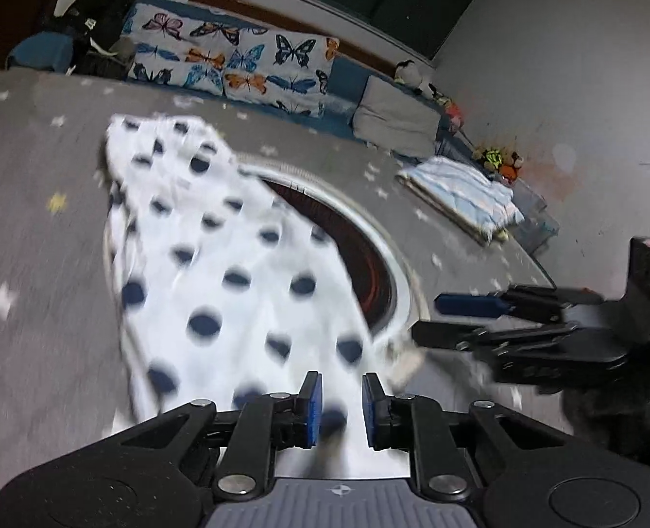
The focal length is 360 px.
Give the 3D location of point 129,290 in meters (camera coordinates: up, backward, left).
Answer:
(-0.015, -0.216, 0.130)

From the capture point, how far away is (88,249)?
226 millimetres

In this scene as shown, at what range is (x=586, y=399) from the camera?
18.3cm

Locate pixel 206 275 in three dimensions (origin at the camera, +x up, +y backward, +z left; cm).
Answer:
(-0.7, -25.9, 8.8)

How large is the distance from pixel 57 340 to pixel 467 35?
3551 millimetres

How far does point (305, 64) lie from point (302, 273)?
1877mm

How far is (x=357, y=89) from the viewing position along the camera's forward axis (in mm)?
2079

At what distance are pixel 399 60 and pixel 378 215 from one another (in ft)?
9.147

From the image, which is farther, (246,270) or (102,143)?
(102,143)

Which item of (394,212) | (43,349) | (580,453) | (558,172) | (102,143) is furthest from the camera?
(558,172)

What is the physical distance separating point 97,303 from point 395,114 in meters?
2.265

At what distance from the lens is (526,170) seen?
2.098m

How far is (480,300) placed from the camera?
267mm

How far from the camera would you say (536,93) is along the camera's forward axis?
2.044 metres

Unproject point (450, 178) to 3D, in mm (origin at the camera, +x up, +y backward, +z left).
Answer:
(171, -669, -243)

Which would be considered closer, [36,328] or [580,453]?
[580,453]

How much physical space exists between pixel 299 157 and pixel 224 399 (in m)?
0.403

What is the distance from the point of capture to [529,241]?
1.869m

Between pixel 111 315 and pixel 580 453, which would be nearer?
pixel 580 453

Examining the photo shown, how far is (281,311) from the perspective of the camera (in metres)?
0.265

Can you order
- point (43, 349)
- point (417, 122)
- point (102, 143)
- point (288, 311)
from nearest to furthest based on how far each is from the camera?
point (43, 349)
point (288, 311)
point (102, 143)
point (417, 122)

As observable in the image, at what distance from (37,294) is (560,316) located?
0.368 m

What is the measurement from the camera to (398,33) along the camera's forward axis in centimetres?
269.4
